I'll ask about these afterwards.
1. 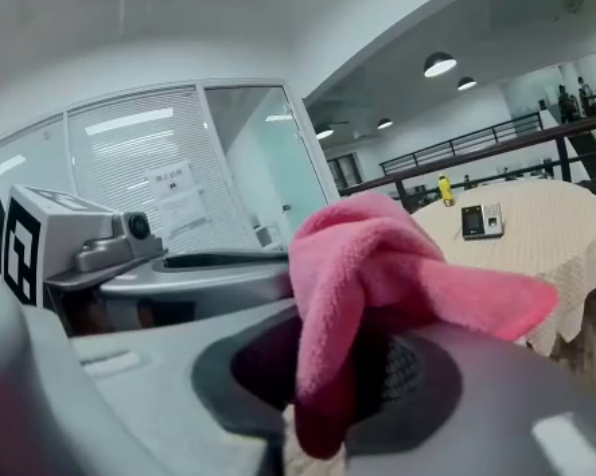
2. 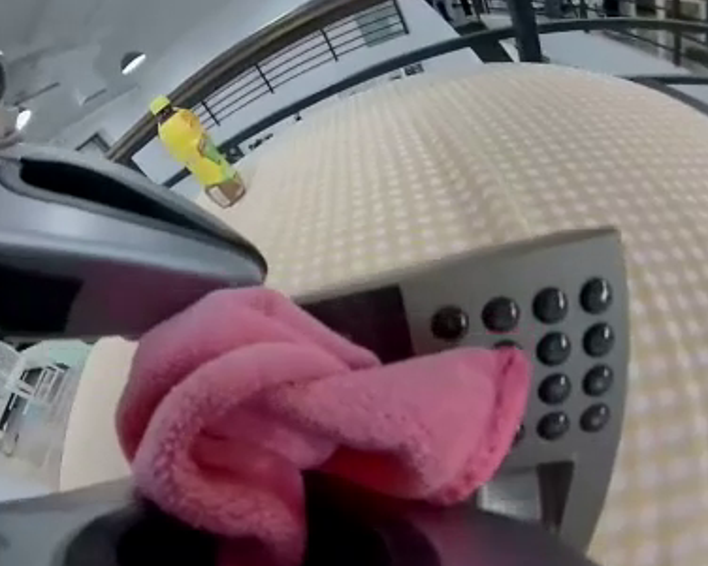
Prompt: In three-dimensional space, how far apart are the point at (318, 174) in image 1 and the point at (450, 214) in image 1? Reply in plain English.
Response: About 1.73 meters.

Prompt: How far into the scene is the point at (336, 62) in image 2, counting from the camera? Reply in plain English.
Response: The point at (336, 62) in image 2 sits about 6.33 meters away.

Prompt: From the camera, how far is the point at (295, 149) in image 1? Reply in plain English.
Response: I'd say 2.57 meters.

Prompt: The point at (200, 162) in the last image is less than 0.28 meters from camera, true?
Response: Nope.

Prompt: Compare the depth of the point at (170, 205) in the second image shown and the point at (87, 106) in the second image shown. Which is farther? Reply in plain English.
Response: The farther one is the point at (87, 106) in the second image shown.

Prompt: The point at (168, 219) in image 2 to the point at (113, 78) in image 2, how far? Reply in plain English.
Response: 7.27 meters

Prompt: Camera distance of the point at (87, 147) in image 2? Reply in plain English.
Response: It's roughly 4.54 meters from the lens.

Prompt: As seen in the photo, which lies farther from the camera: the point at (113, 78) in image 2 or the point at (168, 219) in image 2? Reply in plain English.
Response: The point at (113, 78) in image 2, it's more distant.

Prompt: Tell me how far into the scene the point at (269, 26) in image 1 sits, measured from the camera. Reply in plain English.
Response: The depth is 1.98 meters.

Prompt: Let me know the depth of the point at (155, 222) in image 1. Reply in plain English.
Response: Close to 1.57 meters.

